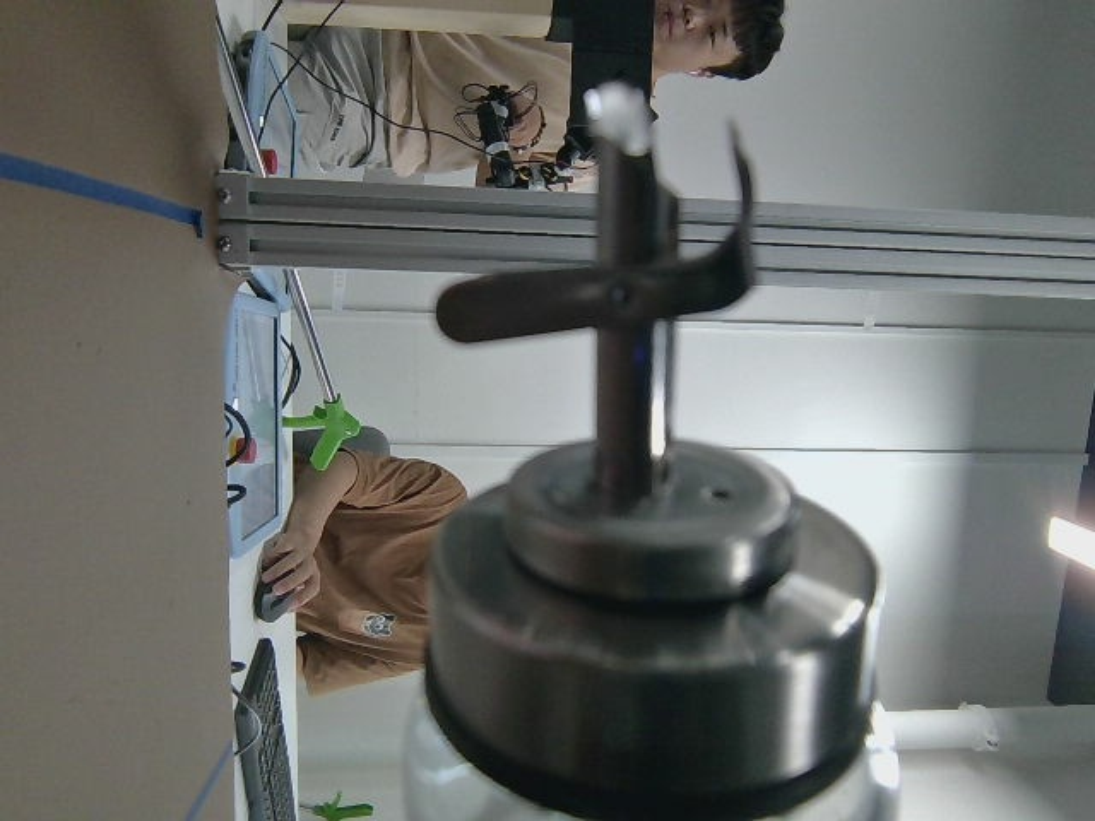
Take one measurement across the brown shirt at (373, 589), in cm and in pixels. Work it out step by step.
Real size ≈ 48.7 cm
Endpoints: (348, 685), (407, 460)
Apparent size = √((407 - 348)² + (685 - 460)²) = 233 px
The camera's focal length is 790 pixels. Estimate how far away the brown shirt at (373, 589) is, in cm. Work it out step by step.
Distance from the camera = focal length · real size / apparent size = 790 · 48.7 / 233 = 165.1 cm
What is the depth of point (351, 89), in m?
1.49
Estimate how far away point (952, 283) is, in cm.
61.7
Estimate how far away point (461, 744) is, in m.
0.17
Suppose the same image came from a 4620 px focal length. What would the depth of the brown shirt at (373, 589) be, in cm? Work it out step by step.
Distance from the camera = focal length · real size / apparent size = 4620 · 48.7 / 233 = 965.6 cm
